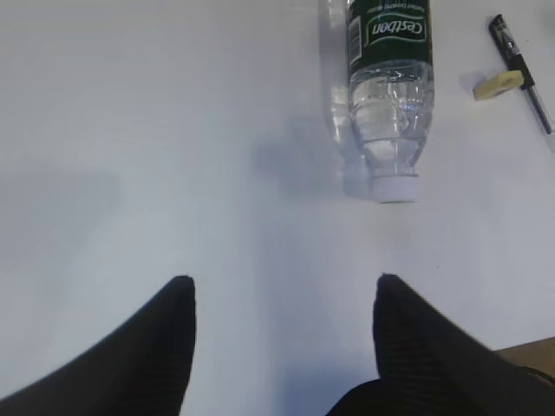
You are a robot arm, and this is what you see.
vertical aim offset for the bottle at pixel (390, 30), gripper frame ... up: 0.07 metres
the bottle side relative to gripper (left/right) ... right
L/R offset from the fingertips to the white cap ... right: 0.08 metres
the bottle distance along gripper axis ... 0.22 metres
the white cap depth (from camera) ... 0.31 metres
